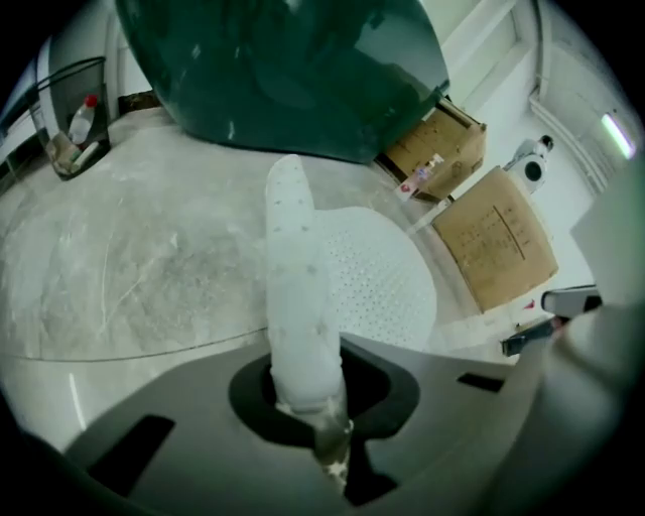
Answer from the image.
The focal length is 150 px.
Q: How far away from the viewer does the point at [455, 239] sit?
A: It's about 60.2cm away.
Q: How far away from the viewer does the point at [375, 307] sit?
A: It's about 26.0cm away.
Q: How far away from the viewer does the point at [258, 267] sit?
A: It's about 20.6cm away.
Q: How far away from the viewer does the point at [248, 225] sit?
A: It's about 23.2cm away.
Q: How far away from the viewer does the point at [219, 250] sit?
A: It's about 19.0cm away.
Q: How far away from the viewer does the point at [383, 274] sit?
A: It's about 31.3cm away.
